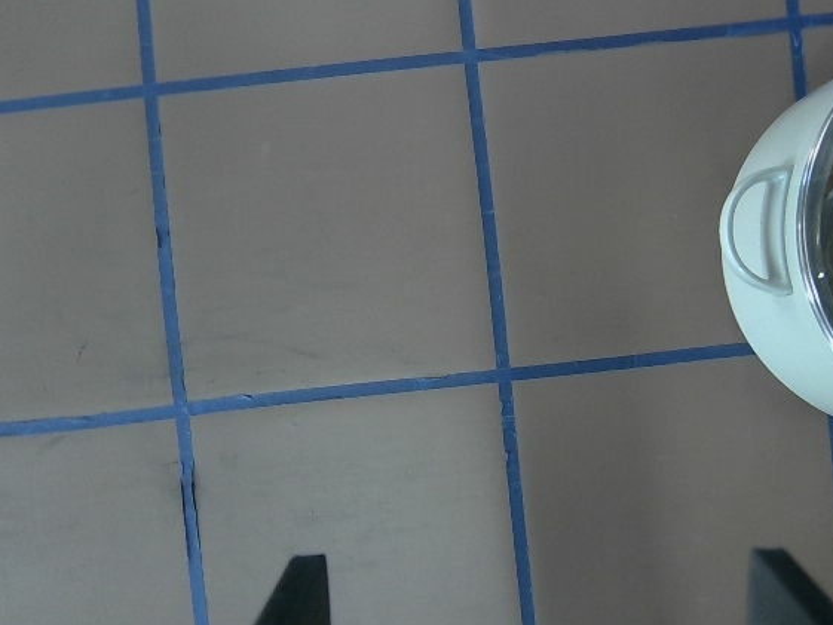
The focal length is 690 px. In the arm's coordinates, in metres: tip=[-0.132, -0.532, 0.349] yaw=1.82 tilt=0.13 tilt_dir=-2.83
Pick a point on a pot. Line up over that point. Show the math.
Pot: pixel (802, 336)
Going straight down, the gripper lands at: (500, 410)
Offset right in the image ≈ 0.170 m
Offset up in the image ≈ 0.053 m
Image right, in the arm's axes = (cos(yaw), sin(yaw)) = (cos(1.82), sin(1.82)) = (-0.247, 0.969)
Image up, in the arm's axes = (-sin(yaw), cos(yaw)) = (-0.969, -0.247)
Move = offset right * image right + offset up * image up = 0.170 * (-0.247, 0.969) + 0.053 * (-0.969, -0.247) = (-0.093, 0.152) m
Target = tip + move = (-0.132, -0.532) + (-0.093, 0.152) = (-0.225, -0.380) m
Distance to move = sqrt((-0.093)^2 + 0.152^2) = 0.178 m
Already lined up (within 0.02 m)? 0.178 >= 0.02, so no
